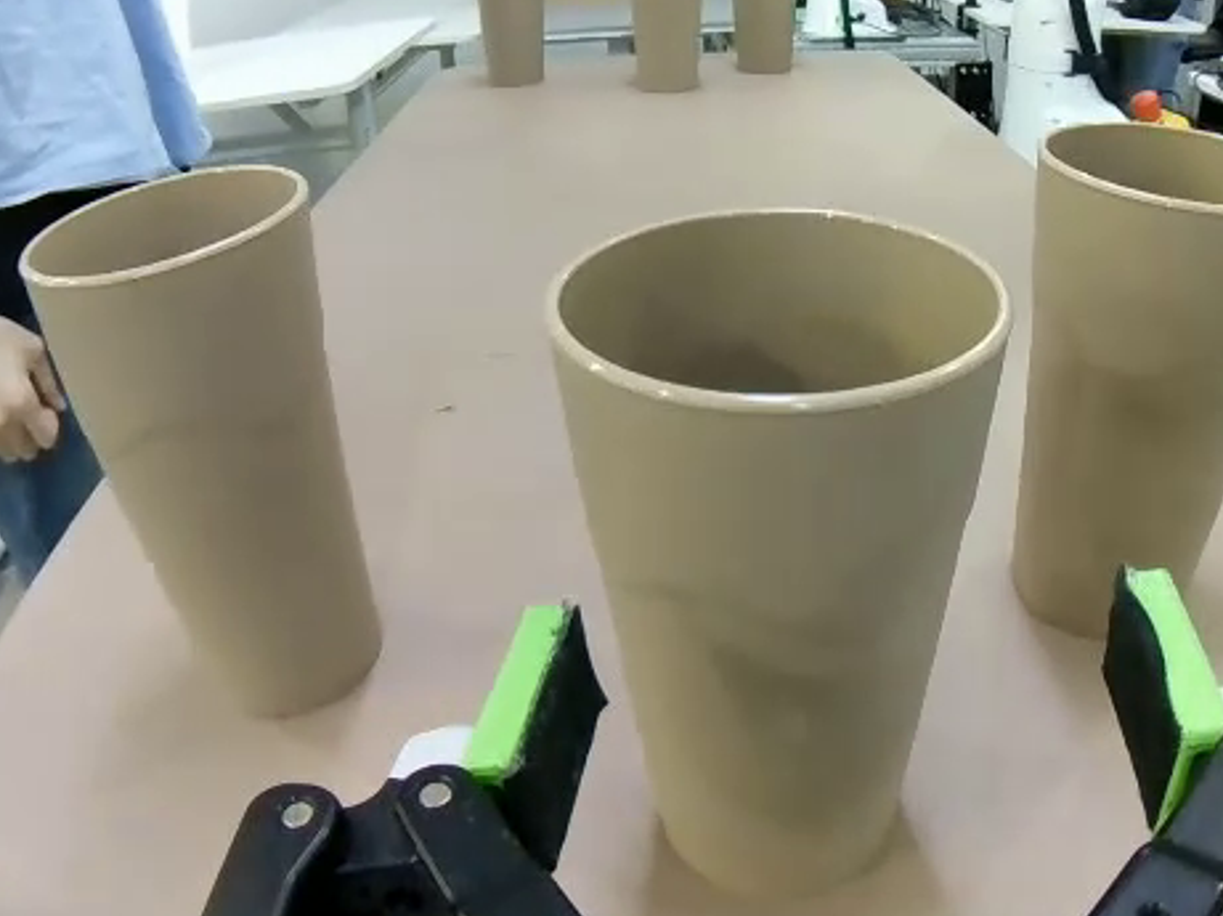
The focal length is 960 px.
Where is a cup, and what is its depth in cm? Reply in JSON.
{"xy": [839, 420], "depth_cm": 14.4}
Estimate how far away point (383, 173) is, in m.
0.788
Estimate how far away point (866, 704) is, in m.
0.186
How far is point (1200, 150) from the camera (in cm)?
29.3
